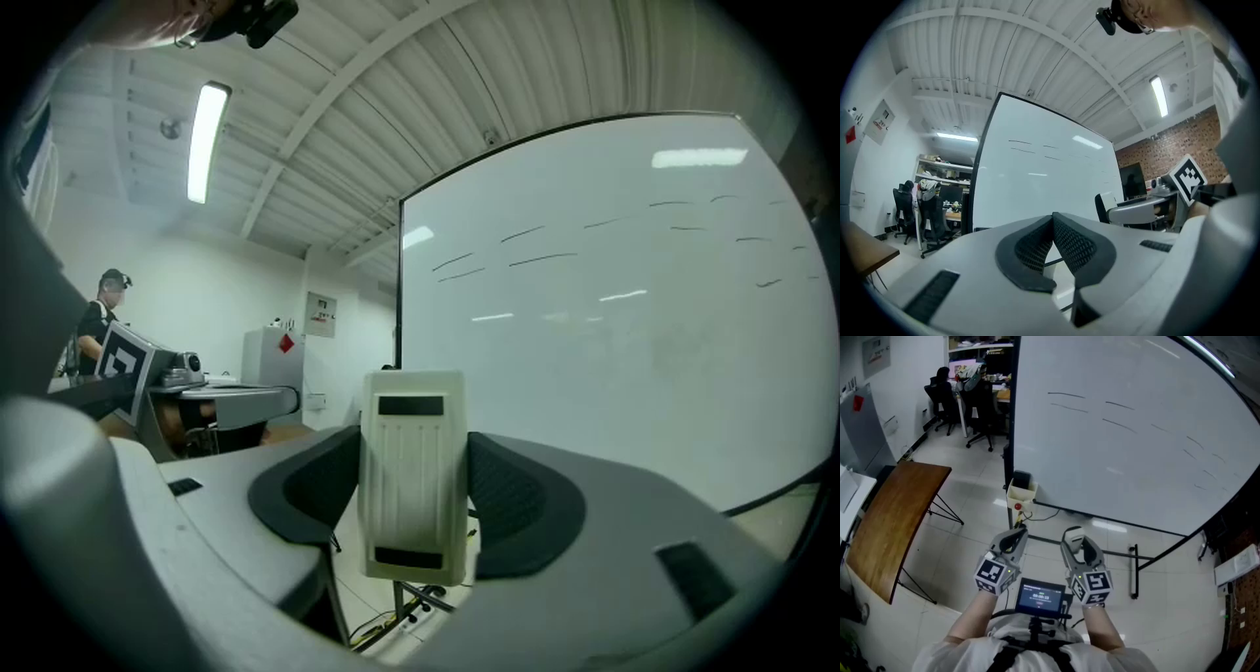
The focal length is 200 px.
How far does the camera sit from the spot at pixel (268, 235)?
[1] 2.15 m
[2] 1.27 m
1
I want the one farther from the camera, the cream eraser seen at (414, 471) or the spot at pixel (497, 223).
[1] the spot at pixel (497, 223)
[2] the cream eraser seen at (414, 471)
1
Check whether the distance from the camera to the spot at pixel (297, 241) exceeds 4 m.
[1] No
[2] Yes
1
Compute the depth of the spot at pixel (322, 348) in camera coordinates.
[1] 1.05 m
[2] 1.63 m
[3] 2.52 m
3
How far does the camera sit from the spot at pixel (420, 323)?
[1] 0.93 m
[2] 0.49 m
2
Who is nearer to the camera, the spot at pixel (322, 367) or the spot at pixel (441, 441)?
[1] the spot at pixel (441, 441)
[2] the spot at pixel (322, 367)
1
